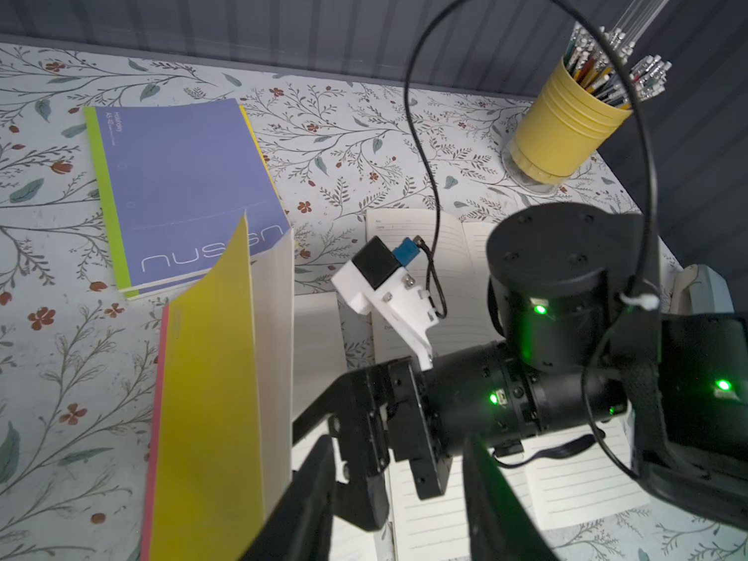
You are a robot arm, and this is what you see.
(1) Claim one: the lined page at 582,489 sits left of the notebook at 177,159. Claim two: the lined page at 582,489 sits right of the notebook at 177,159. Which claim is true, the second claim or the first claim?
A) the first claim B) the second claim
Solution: B
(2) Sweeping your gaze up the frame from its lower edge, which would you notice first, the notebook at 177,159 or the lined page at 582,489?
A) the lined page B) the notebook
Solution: A
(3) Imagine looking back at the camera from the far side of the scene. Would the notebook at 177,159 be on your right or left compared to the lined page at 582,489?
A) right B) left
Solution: A
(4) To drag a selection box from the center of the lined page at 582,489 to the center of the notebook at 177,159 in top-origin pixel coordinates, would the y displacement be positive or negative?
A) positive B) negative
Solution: B
